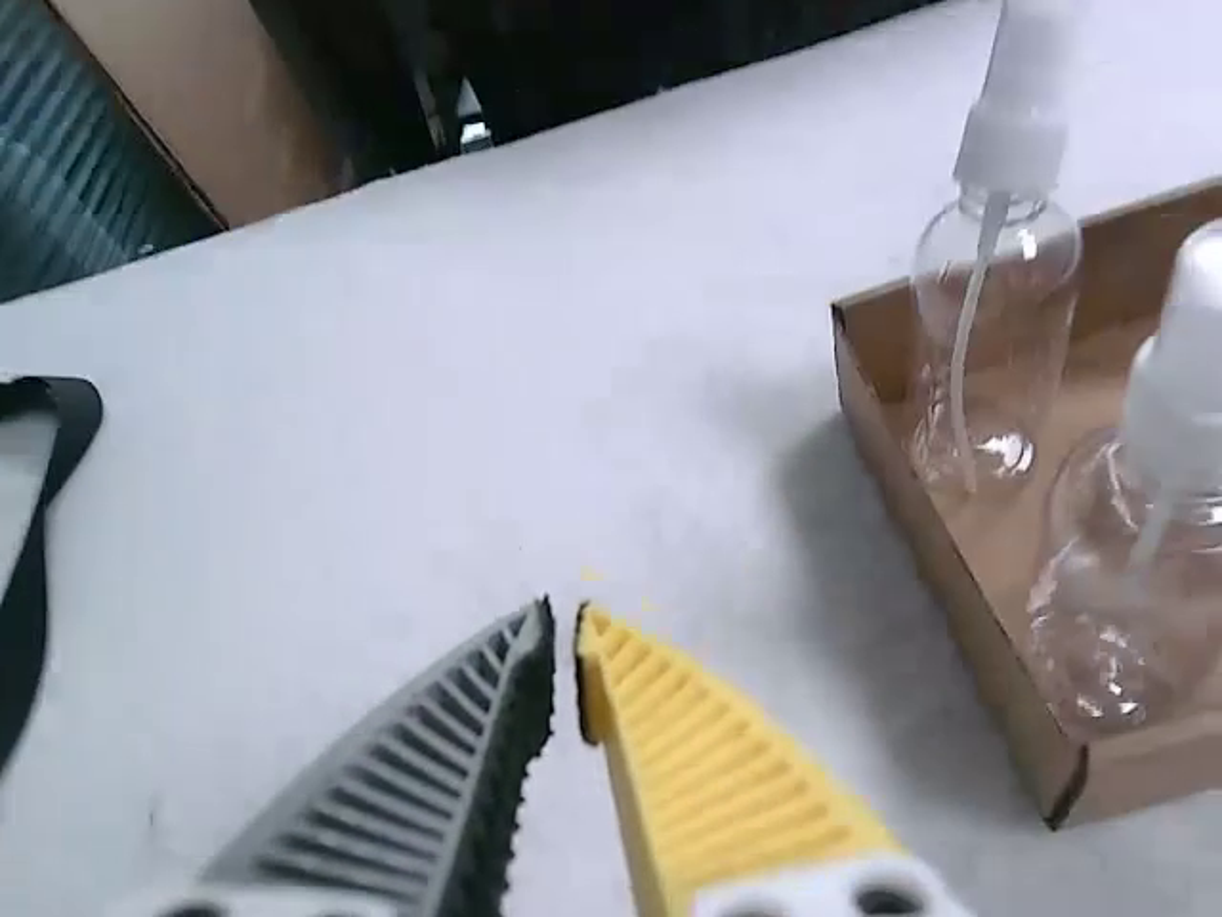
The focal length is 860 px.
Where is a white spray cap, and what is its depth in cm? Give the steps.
Pixel: (1012, 151)
Endpoints: (984, 85), (1062, 103)
Apparent size = √((1062 − 984)² + (103 − 85)²) = 80 px
Physical size ≈ 1.7 cm
Depth = focal length × physical size ÷ apparent size = 860 × 1.7 ÷ 80 = 18.3 cm
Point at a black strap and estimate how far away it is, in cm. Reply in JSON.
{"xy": [69, 400], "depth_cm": 41.0}
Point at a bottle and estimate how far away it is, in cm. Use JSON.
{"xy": [999, 256], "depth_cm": 21.3}
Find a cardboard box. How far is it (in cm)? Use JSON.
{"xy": [1177, 753], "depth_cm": 18.1}
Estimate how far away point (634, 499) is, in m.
0.307
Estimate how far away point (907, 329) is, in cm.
27.9
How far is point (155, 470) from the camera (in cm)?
37.8
